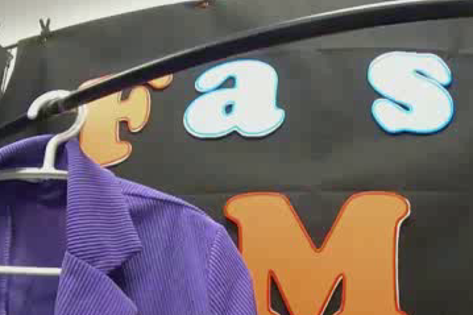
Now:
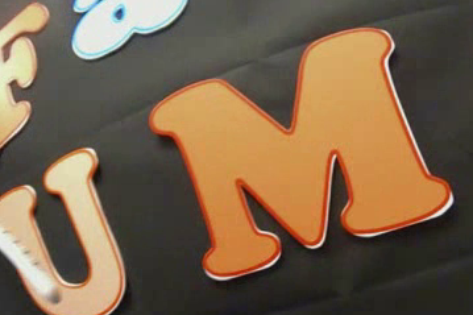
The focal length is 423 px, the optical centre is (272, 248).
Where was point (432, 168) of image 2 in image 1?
[403, 305]
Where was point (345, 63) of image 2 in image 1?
[372, 216]
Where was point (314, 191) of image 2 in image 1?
[318, 296]
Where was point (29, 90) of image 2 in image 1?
[136, 135]
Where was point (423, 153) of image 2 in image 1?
[400, 294]
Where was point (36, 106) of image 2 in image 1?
[137, 150]
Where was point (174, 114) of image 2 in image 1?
[243, 208]
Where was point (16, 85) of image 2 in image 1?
[126, 125]
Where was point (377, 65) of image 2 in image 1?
[393, 224]
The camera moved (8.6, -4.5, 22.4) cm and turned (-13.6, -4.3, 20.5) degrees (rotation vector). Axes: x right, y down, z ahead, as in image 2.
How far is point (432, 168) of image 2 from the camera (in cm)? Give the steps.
Same point in image 1: (403, 305)
Lens distortion: too large to triangulate
Depth by eye ≈ 55.9 cm
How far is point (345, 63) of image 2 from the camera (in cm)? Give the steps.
Same point in image 1: (372, 216)
Lens distortion: too large to triangulate
Depth by eye ≈ 55.9 cm
